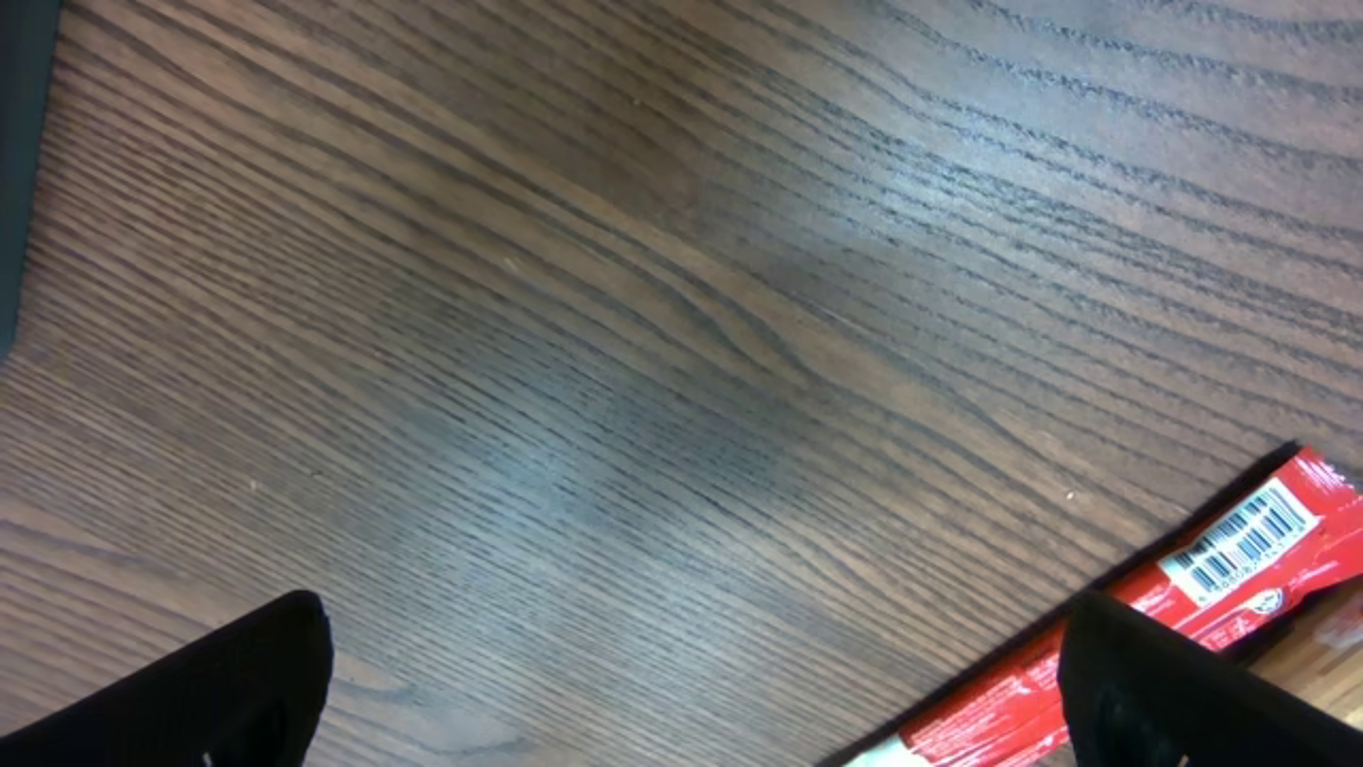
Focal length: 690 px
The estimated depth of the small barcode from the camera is 16 cm.
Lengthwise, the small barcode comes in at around 3 cm.
